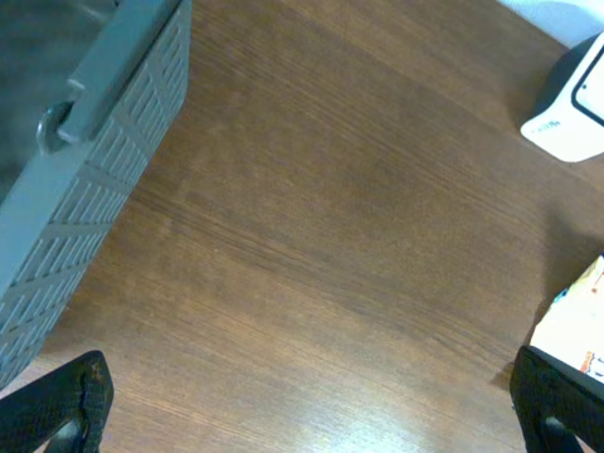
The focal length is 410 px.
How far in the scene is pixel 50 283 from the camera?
27.5 centimetres

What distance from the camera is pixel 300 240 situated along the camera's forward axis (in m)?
0.449

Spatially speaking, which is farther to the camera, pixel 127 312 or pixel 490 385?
pixel 490 385

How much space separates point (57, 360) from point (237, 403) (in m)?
0.182

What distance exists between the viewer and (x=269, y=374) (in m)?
0.438

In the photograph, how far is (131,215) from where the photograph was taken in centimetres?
42.1

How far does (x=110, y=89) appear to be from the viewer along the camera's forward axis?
0.154 meters

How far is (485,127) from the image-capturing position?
49.3 centimetres

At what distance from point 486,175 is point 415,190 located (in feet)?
0.312

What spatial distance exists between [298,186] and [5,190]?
0.279 m

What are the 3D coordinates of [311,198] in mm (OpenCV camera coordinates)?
(11, -31, 453)

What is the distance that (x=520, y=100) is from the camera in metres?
0.503

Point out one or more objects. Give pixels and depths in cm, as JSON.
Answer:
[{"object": "yellow snack bag", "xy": [602, 327], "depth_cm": 46.7}]

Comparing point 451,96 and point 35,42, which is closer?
point 35,42

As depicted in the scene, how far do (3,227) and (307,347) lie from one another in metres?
0.343

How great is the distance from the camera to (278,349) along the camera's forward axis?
440mm

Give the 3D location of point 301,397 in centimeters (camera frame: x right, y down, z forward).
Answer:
(0.0, 18.5, 44.2)

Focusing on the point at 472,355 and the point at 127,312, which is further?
the point at 472,355
